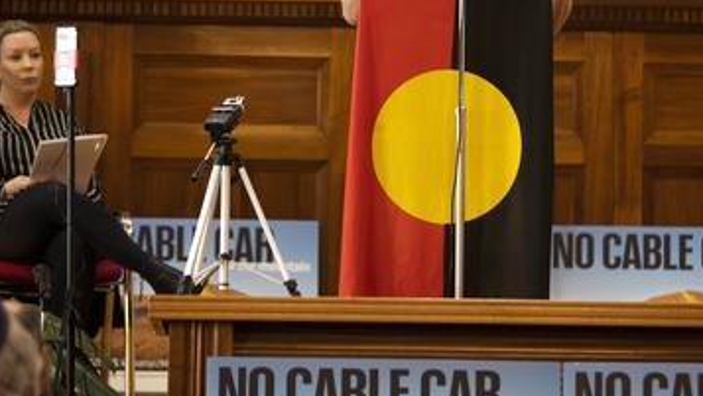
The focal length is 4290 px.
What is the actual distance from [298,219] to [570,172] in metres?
1.12

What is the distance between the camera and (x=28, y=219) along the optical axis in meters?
14.1

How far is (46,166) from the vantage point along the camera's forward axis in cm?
1424

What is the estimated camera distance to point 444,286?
38.5 feet

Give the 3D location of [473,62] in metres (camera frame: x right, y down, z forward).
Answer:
(0.34, -0.37, 11.81)

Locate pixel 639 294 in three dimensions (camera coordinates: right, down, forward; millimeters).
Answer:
(1007, 338, 15025)

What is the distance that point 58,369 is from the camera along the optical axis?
12377 millimetres

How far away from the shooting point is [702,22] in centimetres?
1723

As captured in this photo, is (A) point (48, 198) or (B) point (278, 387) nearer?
(B) point (278, 387)

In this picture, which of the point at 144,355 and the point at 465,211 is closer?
the point at 465,211

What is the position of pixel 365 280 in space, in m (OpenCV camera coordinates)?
(0.04, 0.23, 11.85)

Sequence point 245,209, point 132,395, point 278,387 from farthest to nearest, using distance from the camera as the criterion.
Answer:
point 245,209, point 132,395, point 278,387

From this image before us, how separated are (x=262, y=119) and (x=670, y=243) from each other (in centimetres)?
230

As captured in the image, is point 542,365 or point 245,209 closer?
point 542,365

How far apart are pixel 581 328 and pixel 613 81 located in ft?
21.1

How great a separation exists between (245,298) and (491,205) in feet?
3.95

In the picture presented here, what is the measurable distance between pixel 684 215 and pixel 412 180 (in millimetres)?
5506

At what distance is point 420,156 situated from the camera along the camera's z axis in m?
11.8

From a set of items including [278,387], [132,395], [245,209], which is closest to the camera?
[278,387]

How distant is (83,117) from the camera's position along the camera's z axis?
675 inches

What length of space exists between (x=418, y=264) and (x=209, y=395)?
4.22 feet

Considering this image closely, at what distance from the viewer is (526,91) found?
11813 mm

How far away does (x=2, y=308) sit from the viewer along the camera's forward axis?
7238 mm
